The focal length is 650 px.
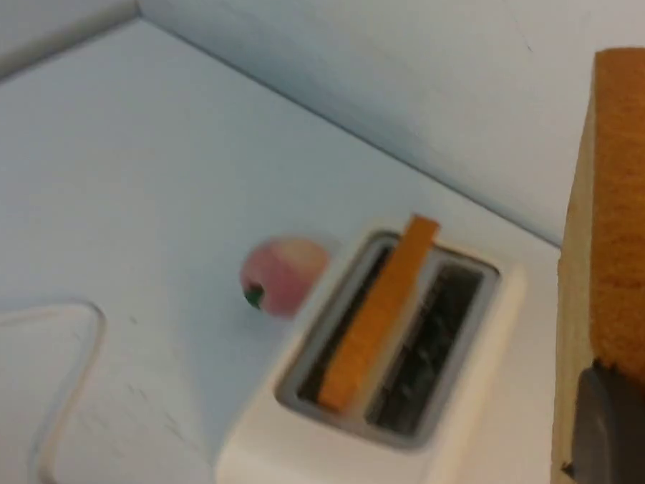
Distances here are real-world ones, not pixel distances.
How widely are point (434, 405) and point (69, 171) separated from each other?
0.558m

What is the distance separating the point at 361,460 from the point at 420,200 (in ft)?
1.353

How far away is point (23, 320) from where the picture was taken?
0.627m

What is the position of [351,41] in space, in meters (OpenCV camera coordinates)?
(0.032, -0.216, 0.706)

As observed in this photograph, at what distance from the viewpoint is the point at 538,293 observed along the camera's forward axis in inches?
24.42

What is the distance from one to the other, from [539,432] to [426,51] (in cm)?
37.4

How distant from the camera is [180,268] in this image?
0.661 meters

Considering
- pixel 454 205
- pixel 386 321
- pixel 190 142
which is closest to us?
pixel 386 321

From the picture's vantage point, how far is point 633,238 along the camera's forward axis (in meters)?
0.104

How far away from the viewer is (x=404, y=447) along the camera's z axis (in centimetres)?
35.1

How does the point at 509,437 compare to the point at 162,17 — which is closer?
the point at 509,437

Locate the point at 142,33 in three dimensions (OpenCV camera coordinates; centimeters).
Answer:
(-25.4, -29.7, 96.9)

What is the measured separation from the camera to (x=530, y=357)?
1.874 feet

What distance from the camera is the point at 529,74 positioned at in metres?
0.568

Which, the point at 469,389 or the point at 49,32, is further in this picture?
the point at 49,32

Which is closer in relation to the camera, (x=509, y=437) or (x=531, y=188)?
(x=509, y=437)

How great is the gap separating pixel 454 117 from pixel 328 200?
16.4cm

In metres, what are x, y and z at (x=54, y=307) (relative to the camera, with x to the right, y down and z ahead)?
(-0.247, 0.061, 0.634)

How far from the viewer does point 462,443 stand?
0.365m

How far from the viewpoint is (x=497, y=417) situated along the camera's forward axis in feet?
1.754

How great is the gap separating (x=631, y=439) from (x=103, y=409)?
0.538m

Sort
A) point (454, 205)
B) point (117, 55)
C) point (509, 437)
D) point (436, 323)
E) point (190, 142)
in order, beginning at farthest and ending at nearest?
point (117, 55) → point (190, 142) → point (454, 205) → point (509, 437) → point (436, 323)

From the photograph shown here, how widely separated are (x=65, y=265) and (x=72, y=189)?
11.3 cm
